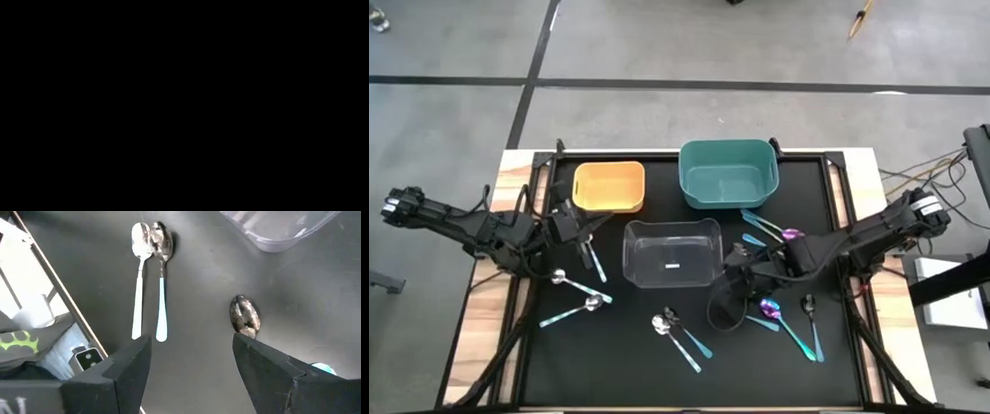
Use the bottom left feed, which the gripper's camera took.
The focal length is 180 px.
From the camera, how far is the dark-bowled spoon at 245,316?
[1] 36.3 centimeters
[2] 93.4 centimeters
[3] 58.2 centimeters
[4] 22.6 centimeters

4

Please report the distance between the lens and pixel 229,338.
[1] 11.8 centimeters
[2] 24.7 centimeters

2

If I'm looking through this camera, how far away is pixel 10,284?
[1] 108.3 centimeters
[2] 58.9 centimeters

2

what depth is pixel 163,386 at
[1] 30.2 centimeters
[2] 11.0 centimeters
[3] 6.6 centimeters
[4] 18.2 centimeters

1

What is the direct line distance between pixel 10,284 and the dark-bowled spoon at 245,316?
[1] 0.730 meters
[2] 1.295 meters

1

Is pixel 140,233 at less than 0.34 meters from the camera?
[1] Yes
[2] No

1

